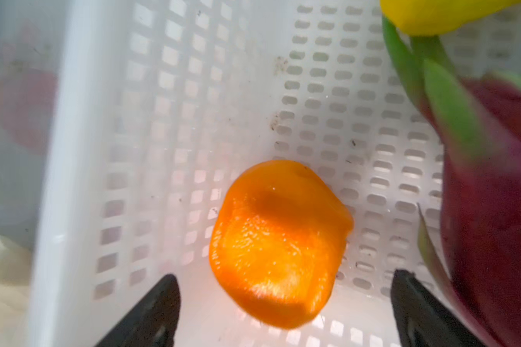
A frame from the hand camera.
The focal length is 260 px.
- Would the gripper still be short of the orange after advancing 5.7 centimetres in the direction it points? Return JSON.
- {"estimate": false}
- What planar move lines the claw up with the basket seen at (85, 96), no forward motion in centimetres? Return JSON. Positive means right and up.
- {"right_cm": -6.7, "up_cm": 5.9}
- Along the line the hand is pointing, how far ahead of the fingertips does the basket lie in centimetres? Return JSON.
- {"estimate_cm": 2.7}
